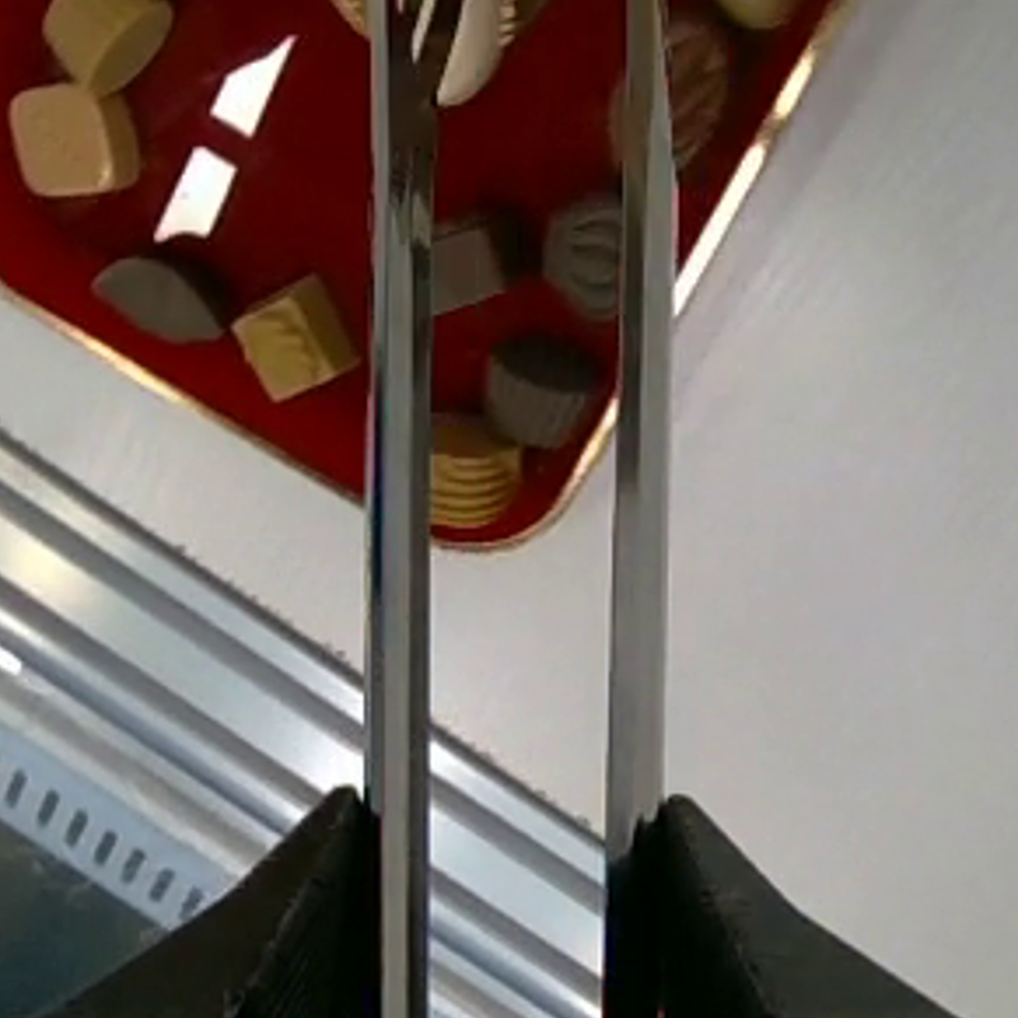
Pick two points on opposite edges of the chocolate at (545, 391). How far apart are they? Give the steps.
Actual span: about 2.3 cm
Edge pixels: (545, 337), (545, 446)
Span in pixels = 446 - 337 = 109 px
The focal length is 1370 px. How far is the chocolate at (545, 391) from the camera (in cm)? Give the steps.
Distance = focal length * actual span / span in pixels = 1370 * 2.3 / 109 = 28.9 cm
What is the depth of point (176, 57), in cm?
30.0
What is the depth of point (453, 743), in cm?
37.7
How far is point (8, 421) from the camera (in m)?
0.366
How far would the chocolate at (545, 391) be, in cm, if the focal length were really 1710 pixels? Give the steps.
Distance = focal length * actual span / span in pixels = 1710 * 2.3 / 109 = 36.1 cm
